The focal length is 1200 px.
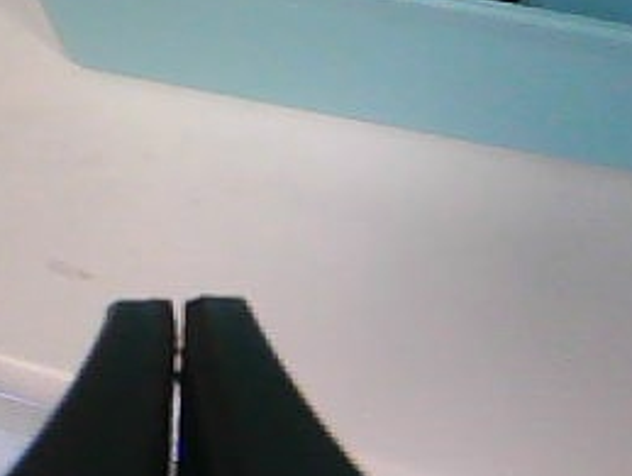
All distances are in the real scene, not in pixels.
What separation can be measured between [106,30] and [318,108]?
0.074 metres

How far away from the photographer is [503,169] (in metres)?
0.385

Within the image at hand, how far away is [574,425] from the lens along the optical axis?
366 millimetres

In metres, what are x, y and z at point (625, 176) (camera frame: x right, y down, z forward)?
(0.095, -0.020, 0.389)

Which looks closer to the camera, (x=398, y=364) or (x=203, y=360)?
(x=203, y=360)

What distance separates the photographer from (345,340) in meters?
0.366

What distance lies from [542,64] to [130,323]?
224 mm

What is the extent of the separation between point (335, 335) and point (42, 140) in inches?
4.27

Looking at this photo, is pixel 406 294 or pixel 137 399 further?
pixel 406 294

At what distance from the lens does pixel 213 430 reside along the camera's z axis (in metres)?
0.091

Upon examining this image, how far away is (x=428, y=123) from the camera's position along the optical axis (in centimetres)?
37.3

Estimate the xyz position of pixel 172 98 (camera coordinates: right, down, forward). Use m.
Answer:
(-0.046, -0.044, 0.380)

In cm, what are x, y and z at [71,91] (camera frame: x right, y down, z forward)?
(-7.8, -4.6, 37.7)

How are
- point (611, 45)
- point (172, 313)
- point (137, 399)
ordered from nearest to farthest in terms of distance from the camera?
1. point (137, 399)
2. point (172, 313)
3. point (611, 45)

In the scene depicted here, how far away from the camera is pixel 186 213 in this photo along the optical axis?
0.371m

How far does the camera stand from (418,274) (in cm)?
37.4

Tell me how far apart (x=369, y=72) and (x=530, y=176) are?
0.075 m

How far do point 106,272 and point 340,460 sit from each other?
28.2 cm

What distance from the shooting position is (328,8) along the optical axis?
0.981 feet

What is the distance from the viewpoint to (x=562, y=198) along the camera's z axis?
0.385 m

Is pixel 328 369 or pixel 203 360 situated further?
pixel 328 369

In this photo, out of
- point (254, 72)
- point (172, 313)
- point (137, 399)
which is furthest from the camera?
point (254, 72)

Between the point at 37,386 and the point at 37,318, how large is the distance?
0.020m
